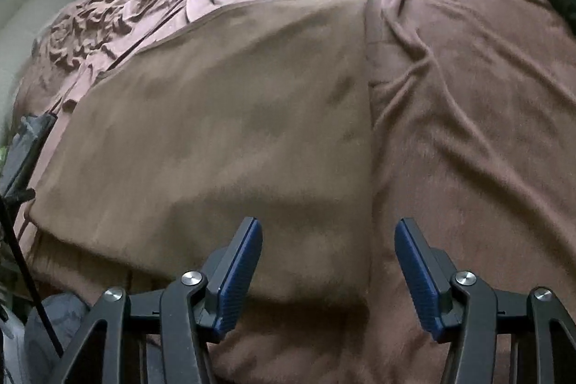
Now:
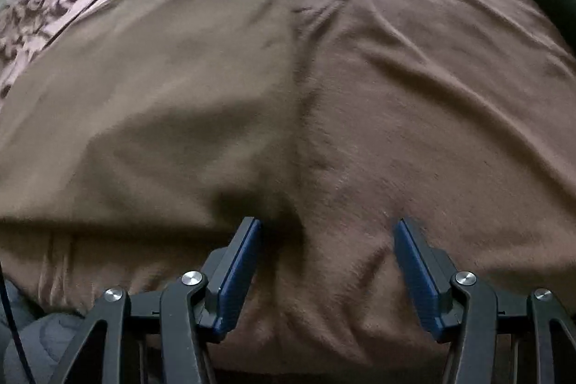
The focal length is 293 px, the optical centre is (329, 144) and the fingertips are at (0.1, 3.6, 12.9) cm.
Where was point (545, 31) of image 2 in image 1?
out of view
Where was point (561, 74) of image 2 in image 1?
out of view
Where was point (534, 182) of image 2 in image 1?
[565, 277]
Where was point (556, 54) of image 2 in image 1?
out of view
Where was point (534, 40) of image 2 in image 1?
out of view
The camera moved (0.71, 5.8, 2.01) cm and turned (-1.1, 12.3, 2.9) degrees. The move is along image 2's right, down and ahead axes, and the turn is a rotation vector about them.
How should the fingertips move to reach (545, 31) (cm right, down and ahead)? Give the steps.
Match in image 1: out of view, so can't triangulate
Estimated depth ~ 19.3 cm
Right of the camera ~ 19.3 cm
Down from the camera ~ -10.1 cm
Offset = (right, down, depth) - fingertips = (19.3, -10.1, 19.3) - (0.1, 3.6, 12.9) = (19.2, -13.7, 6.4) cm
Is that point where the fingertips would close? no
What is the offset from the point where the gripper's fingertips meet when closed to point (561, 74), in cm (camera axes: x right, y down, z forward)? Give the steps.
Match in image 1: out of view, so can't triangulate
Estimated depth ~ 17.6 cm
Right of the camera ~ 18.9 cm
Down from the camera ~ -5.7 cm
Offset = (right, down, depth) - fingertips = (18.9, -5.7, 17.6) - (0.1, 3.6, 12.9) = (18.8, -9.3, 4.7) cm
Is that point where the fingertips would close? no
